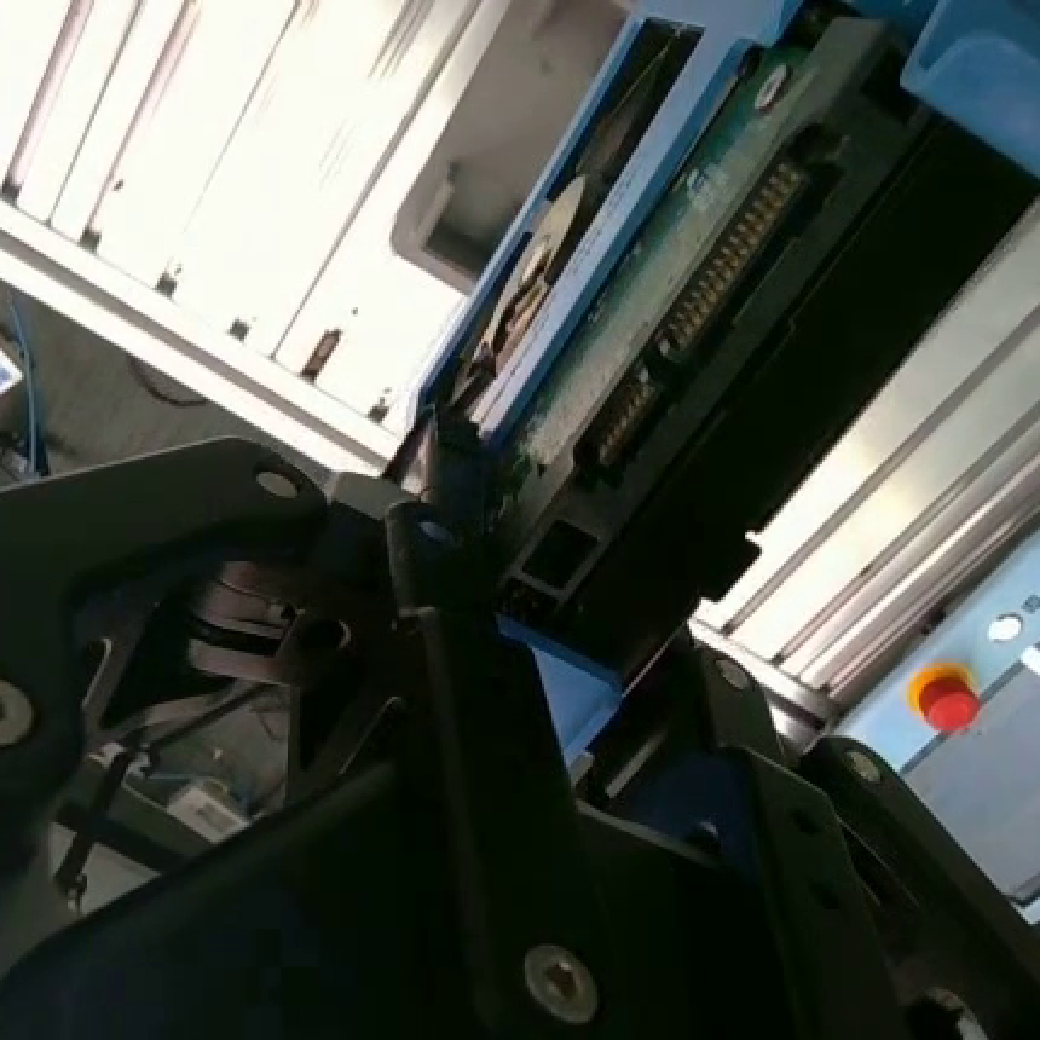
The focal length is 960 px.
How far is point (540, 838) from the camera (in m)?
0.077
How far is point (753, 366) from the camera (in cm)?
10.6
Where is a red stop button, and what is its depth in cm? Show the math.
Location: (949, 702)
Opposite edges: (928, 682), (970, 725)
Size in the image = sqrt((970 - 928)^2 + (725 - 682)^2) = 60 px
True size ≈ 3.2 cm
Depth = focal length * true size / size in the image = 960 * 3.2 / 60 = 51.2 cm
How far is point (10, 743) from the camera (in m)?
0.067
